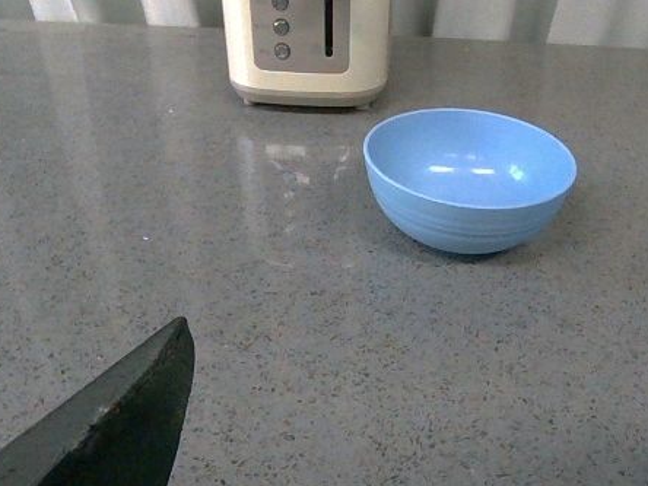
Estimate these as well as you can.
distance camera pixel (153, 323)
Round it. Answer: 32 centimeters
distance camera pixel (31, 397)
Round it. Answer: 28 centimeters
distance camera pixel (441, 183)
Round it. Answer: 43 centimeters
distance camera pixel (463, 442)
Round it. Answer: 26 centimeters
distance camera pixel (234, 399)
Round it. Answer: 28 centimeters
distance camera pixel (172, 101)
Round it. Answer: 58 centimeters
